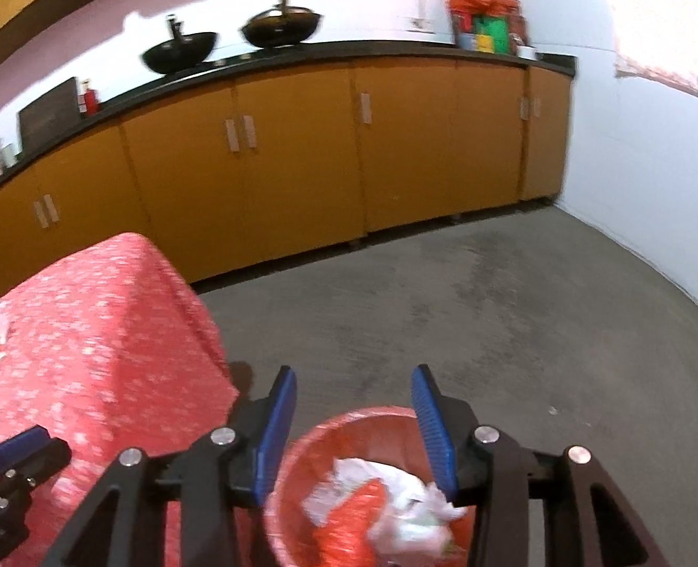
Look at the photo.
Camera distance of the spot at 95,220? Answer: Estimated at 840 mm.
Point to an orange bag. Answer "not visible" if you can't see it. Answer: 352,536
